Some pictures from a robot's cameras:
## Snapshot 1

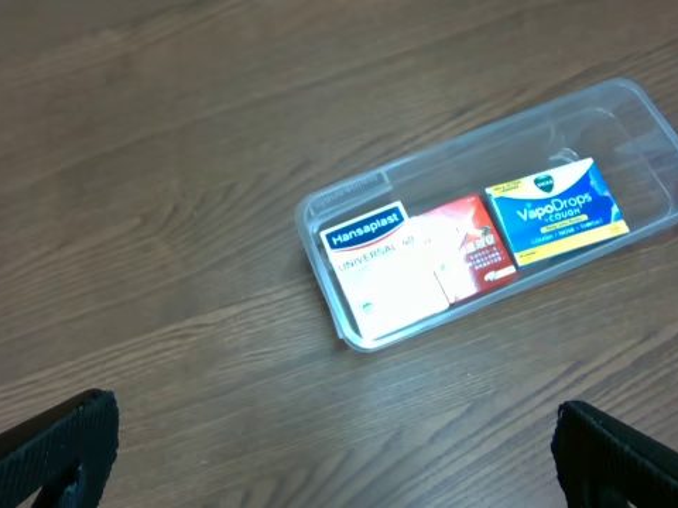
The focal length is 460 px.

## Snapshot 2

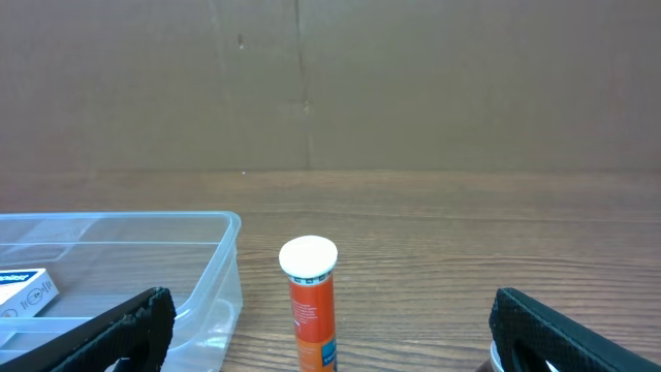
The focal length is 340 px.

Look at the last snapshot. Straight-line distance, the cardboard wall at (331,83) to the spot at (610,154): 50 cm.
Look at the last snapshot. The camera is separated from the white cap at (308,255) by 20 cm.
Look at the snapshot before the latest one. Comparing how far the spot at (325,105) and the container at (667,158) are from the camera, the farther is the spot at (325,105).
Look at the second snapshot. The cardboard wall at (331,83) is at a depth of 57 cm.
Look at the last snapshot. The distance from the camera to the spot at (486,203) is 50 cm.
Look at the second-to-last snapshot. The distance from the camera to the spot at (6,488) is 6 cm.
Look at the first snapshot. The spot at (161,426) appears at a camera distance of 41 cm.
